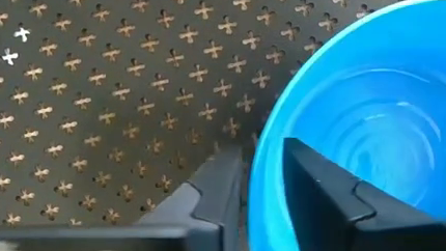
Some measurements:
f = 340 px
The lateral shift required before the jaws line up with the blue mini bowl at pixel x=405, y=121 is 6 centimetres right.
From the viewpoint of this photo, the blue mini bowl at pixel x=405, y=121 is 13 centimetres away.
